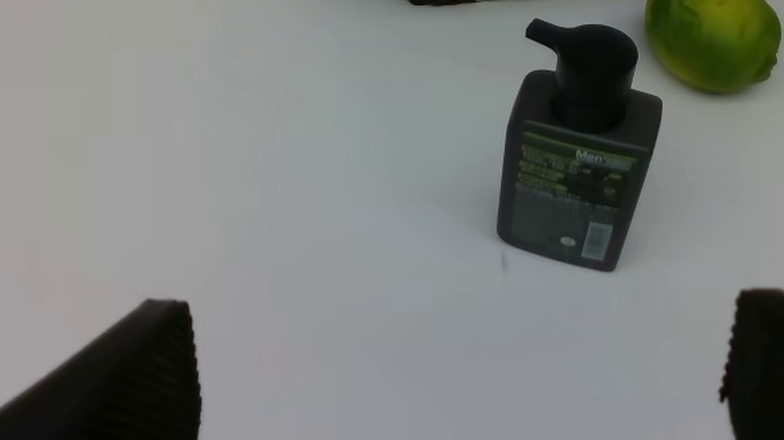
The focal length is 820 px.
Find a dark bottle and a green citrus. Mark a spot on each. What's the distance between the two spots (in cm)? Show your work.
Dark bottle: pixel (583, 132), depth ≈ 34.7 cm
Green citrus: pixel (715, 31), depth ≈ 46.0 cm
Difference across the image ≈ 10.8 cm
Depth difference = 46.0 − 34.7 = 11.3 cm
Total distance = √(difference across the image² + depth difference²) = √(10.8² + 11.3²) = 15.6 cm
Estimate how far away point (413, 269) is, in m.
0.41
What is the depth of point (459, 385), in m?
0.38
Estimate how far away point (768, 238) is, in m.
0.43
